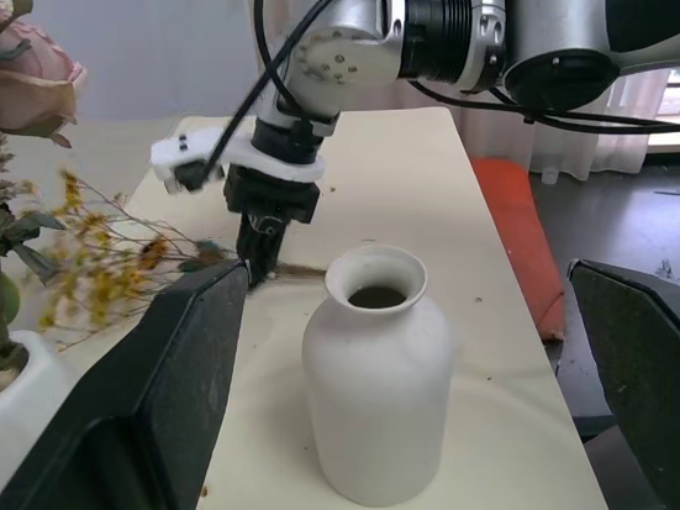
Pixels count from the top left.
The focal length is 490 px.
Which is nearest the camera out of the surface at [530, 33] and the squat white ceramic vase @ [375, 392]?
The squat white ceramic vase @ [375, 392].
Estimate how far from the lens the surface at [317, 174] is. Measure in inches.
14 inches.
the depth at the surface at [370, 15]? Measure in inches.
11 inches.
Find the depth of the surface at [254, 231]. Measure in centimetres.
38 centimetres.
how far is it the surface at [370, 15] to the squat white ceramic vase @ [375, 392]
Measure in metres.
0.21 metres.
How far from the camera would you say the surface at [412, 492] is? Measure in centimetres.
27 centimetres.
